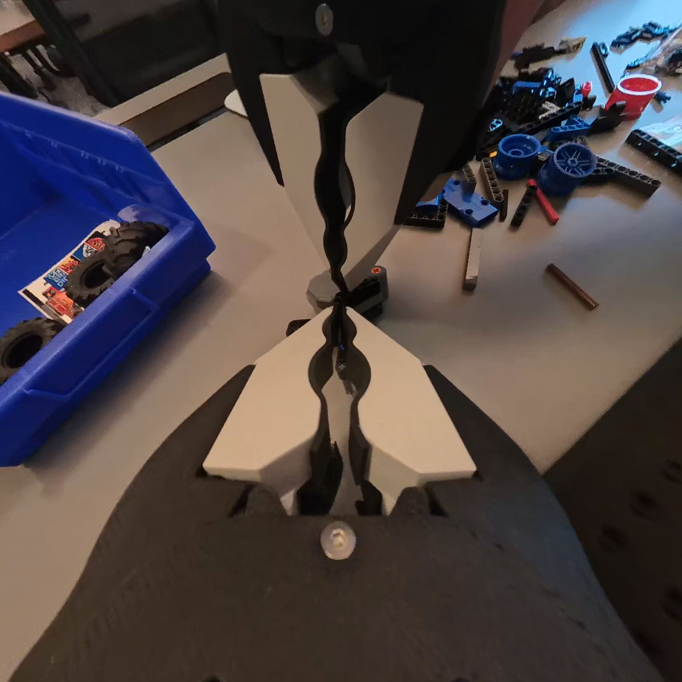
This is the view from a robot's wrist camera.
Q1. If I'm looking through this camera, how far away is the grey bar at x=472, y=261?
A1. Looks like 20.3 centimeters.

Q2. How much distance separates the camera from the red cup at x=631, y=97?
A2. Somewhere near 23.9 centimeters.

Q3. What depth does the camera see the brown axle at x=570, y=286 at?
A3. 18.7 centimeters.

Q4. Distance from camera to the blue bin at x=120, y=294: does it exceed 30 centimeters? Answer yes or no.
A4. no

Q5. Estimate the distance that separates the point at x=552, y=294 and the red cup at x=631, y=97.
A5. About 20.6 centimeters, straight-line.

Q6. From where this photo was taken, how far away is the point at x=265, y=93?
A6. Approximately 10.6 centimeters.

